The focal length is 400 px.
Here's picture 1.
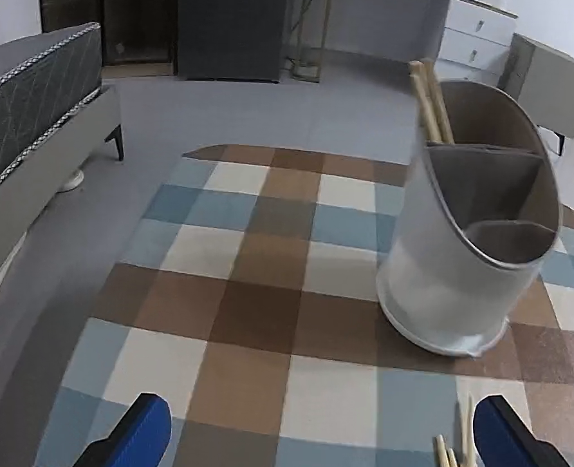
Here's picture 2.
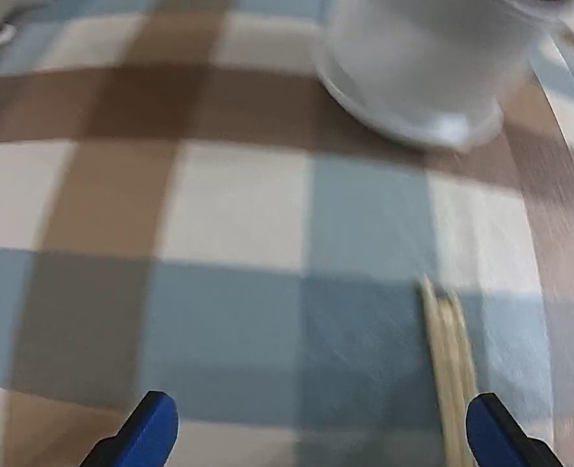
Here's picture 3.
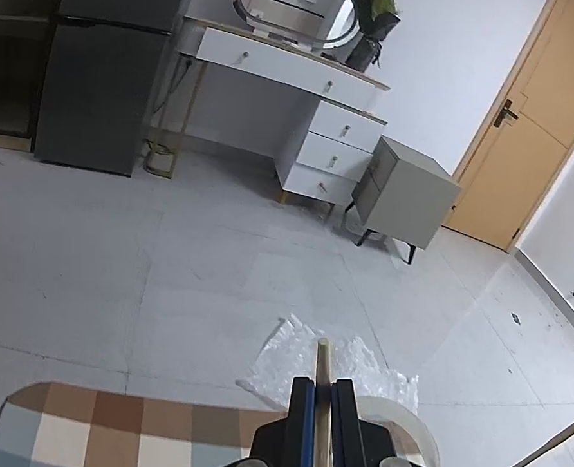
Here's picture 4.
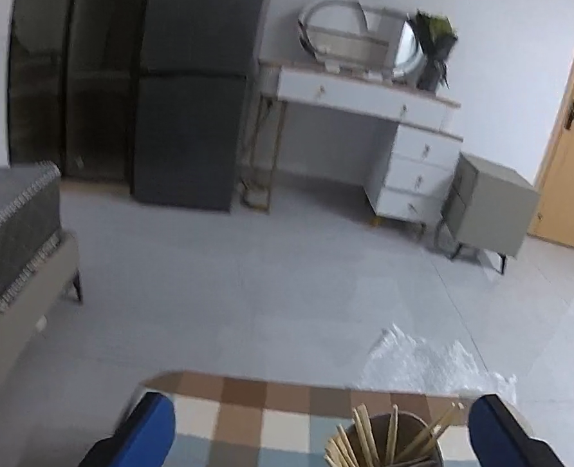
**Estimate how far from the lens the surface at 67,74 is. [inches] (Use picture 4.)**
63.9 inches.

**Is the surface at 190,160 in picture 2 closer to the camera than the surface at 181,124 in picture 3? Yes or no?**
Yes.

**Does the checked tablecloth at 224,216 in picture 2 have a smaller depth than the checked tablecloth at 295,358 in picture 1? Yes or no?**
Yes.

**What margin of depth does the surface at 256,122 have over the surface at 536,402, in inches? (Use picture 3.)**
33.8 inches.

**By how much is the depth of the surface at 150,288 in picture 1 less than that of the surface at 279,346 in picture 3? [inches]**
31.1 inches.

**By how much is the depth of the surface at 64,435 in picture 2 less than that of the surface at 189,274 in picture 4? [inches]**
49.8 inches.

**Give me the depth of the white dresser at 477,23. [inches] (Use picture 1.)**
58.8 inches.

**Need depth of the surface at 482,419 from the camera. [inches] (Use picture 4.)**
3.6 inches.

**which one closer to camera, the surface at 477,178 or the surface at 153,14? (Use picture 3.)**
The surface at 153,14.

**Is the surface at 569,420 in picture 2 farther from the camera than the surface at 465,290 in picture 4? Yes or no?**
No.

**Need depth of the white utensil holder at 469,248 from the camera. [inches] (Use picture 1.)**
8.3 inches.

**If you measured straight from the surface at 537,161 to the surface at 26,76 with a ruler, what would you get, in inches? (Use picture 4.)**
120.1 inches.

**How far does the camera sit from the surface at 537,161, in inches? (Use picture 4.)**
88.1 inches.

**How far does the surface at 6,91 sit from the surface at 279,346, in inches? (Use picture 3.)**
64.1 inches.

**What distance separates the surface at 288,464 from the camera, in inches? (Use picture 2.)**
5.1 inches.

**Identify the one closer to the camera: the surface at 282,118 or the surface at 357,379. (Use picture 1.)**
The surface at 357,379.

